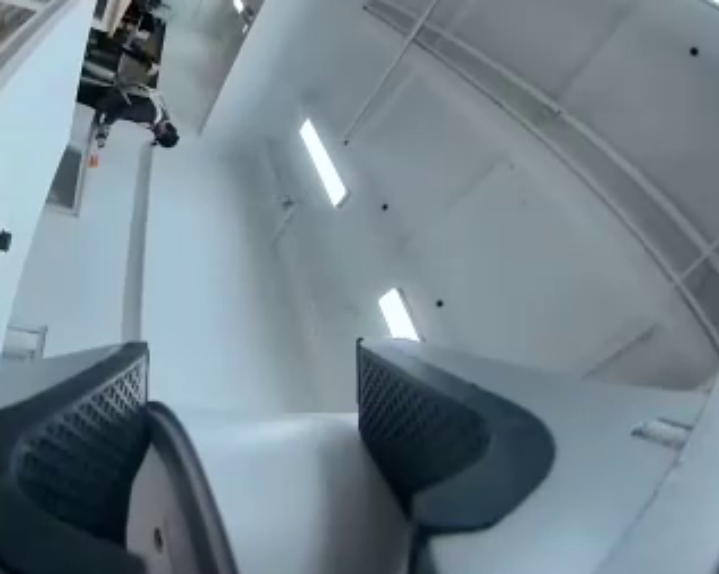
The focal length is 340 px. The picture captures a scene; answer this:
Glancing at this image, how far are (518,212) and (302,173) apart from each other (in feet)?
8.280

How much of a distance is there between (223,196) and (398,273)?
2.304 meters

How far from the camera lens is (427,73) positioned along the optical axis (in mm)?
2663

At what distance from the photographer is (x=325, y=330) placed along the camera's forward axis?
3246mm

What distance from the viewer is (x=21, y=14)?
921 millimetres

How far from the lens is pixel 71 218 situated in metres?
2.375

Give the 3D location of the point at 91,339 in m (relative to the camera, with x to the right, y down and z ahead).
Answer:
(-1.934, 0.530, 2.133)

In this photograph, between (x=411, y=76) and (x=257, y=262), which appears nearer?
(x=411, y=76)

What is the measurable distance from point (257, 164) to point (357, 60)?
2.009 m

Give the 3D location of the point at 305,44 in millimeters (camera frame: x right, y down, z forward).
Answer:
(-498, -2827, 3333)

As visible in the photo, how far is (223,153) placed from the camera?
13.794ft

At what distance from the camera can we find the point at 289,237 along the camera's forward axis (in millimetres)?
3641

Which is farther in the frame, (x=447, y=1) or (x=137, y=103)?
(x=447, y=1)

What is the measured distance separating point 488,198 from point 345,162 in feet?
5.383

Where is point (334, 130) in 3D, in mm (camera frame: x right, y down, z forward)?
(-218, -1747, 3618)

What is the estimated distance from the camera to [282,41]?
3.200m

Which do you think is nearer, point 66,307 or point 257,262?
point 66,307

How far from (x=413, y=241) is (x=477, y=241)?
21.38 inches

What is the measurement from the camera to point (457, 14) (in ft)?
8.420

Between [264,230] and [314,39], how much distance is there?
2413 millimetres

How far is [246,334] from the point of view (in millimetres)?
3033
